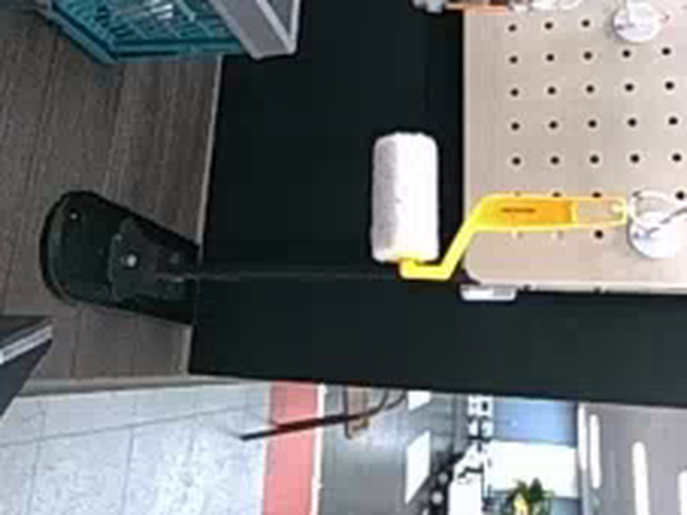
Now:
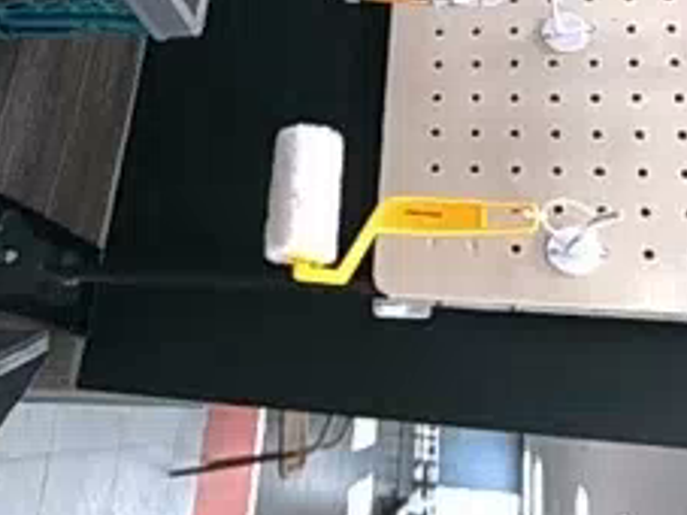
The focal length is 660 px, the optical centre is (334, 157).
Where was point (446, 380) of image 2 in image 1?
[534, 356]
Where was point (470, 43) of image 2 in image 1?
[543, 38]
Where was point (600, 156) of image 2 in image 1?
[677, 142]
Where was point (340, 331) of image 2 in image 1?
[427, 315]
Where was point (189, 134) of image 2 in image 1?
[272, 134]
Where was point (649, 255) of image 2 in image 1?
out of view
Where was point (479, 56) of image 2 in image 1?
[553, 49]
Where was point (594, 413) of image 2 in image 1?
[678, 383]
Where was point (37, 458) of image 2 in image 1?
[121, 429]
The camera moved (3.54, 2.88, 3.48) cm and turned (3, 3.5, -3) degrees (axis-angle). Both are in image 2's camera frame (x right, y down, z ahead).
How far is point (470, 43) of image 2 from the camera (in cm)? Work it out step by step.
Same point in image 1: (543, 38)
Lens distortion: small
Corrected for the turn = (543, 38) rotated by (-3, -3.5, 3) degrees = (503, 85)
Disparity in y = 85 - 43 = 42 px
Pixels from centre = 85 - 157 = -72 px
Depth = (focal length * move down - pixels from centre * move ahead) / disparity = (660 * 2.88 - (-72) * 3.48) / 42 = (1900.8 - (-250.56)) / 42 = 2151.36 / 42 = 51.2 cm
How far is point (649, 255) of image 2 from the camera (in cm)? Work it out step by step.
Same point in image 1: out of view, so can't triangulate
Depth ~ 44.4 cm
